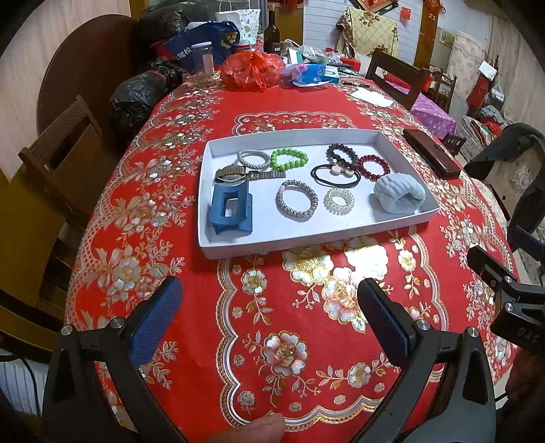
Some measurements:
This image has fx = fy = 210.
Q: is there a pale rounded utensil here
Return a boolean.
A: False
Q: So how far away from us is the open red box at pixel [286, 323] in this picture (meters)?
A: Not found
Q: Tell me the distance from the viewpoint to the dark brown wallet at pixel [431, 157]. [meters]
A: Around 0.345 m
Q: Distance between the spot at [118, 150] and the spot at [116, 264] please
[meters]
A: Around 0.739 m
Q: Work out how far the spot at [125, 136] is from the red plastic bag at pixel [252, 69]. [meters]
A: Around 0.557 m
Q: How far does the camera sit from the pale blue fluffy wristband at pixel [399, 193] (meters)?
A: Around 0.238 m
